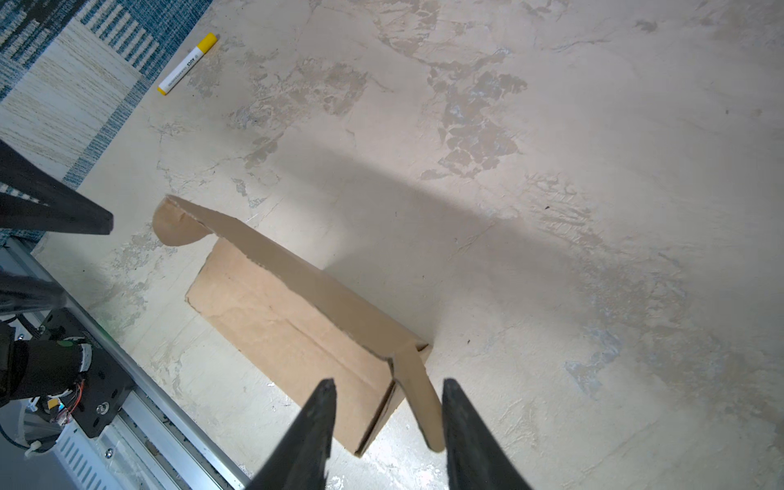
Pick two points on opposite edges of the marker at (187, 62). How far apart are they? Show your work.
Actual size ≈ 13.8 cm
Edges: (160, 92), (214, 35)
Size in the image = sqrt((214 - 160)^2 + (92 - 35)^2) = 79 px
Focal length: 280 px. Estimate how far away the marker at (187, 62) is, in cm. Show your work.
Distance = focal length * actual size / size in the image = 280 * 13.8 / 79 = 48.9 cm
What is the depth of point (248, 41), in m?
0.49
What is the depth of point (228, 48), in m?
0.50
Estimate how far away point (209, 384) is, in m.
0.33
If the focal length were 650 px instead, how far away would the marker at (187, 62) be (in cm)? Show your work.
Distance = focal length * actual size / size in the image = 650 * 13.8 / 79 = 113.5 cm
